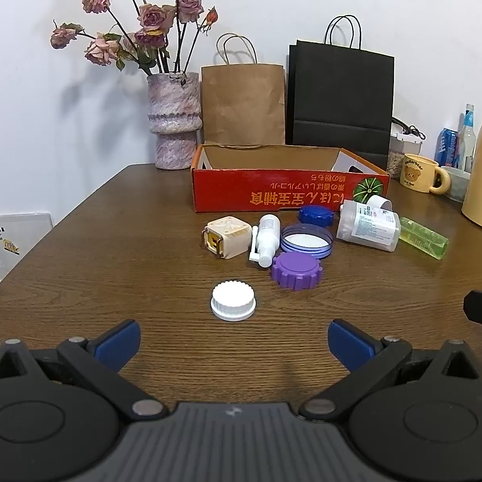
> Toward the purple cap at [296, 271]: does the black paper bag at [340, 91] go closer to the camera or farther from the camera?
closer
> In the image, is the brown paper bag at [241, 96] up or down from the green bottle?
up
> The brown paper bag at [241, 96] is fixed in place; which horizontal direction should the green bottle be shifted to reach it?
left
> Could you work out how the purple cap at [296, 271] must move to reach the brown paper bag at [241, 96], in terms of the camera's left/right, up/down and forward/back?
4.6 cm left, 39.9 cm up and 36.7 cm forward
> Is the purple cap at [296, 271] too wide for the robot's fingers, which open to 3 cm? Return a boolean.
true
> To place the brown paper bag at [241, 96] at the black paper bag at [340, 91], which direction across the image would it travel, left or right?
right
> Does sliding the green bottle across to the black paper bag at [340, 91] bring it closer to the camera or take it farther from the camera?
farther
